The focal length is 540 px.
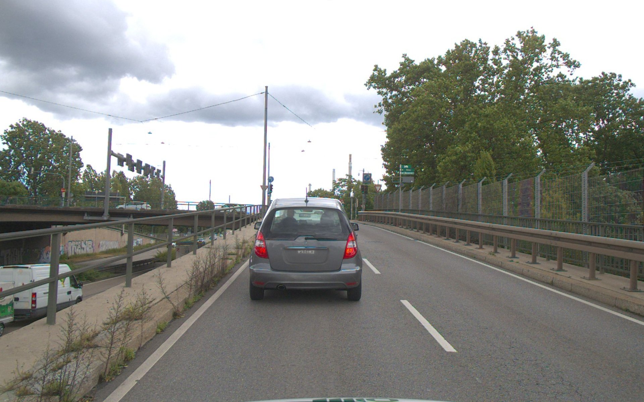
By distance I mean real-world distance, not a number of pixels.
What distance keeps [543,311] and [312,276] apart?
3.37 m

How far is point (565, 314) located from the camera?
7.71m

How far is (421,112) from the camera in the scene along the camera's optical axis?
34101 millimetres

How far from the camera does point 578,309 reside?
8067 millimetres

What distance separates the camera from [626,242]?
9.17 m

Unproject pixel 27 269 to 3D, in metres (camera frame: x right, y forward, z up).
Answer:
(-13.51, 24.40, -3.09)

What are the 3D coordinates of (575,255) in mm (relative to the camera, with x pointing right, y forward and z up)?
(5704, 12456, -1264)

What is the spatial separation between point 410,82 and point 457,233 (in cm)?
2189

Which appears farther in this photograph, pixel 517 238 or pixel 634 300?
pixel 517 238

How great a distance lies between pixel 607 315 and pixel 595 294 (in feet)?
5.03

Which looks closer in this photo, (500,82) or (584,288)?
(584,288)

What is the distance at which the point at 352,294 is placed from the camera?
27.8ft

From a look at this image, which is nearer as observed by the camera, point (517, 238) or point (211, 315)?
point (211, 315)

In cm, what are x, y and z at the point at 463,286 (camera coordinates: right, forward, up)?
(251, 997, -157)

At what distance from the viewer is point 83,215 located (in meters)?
55.8

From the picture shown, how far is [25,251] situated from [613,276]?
7209 cm

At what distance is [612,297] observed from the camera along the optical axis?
864 cm

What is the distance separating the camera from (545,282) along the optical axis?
1071 centimetres

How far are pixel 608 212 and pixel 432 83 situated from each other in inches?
1005

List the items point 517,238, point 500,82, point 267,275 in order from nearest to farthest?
point 267,275 → point 517,238 → point 500,82

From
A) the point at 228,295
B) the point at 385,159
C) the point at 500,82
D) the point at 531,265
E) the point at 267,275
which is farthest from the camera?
the point at 385,159

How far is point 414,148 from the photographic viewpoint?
37.1 m

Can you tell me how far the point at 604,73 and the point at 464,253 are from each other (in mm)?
50736
